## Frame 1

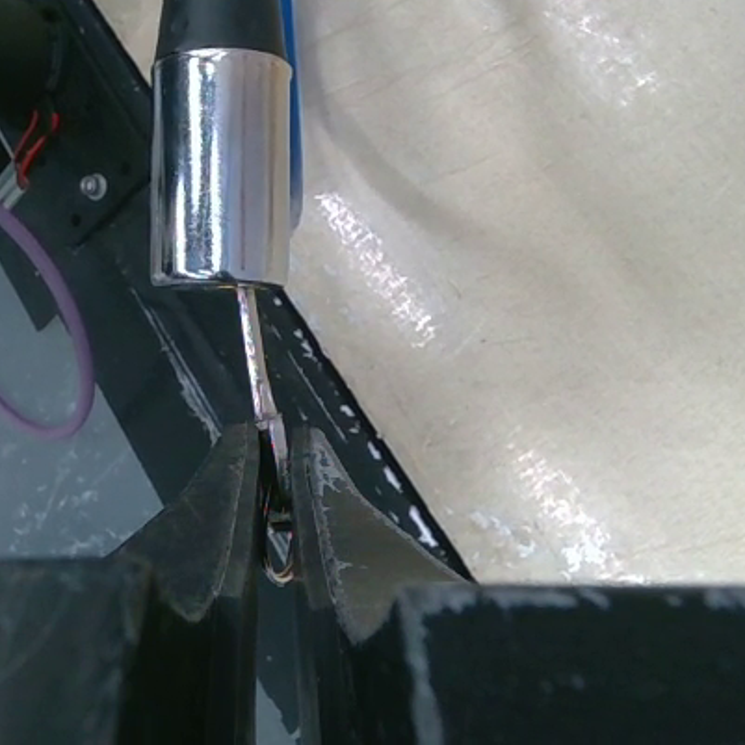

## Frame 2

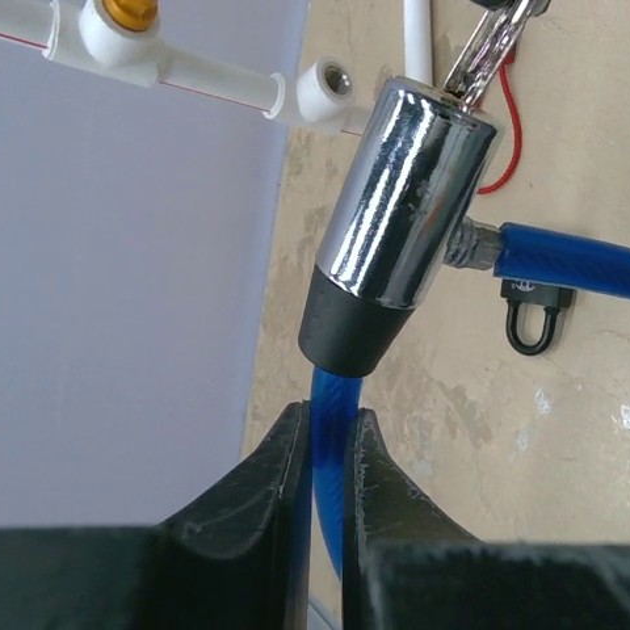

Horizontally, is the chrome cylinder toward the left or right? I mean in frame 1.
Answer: left
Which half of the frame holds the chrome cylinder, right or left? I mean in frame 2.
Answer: right
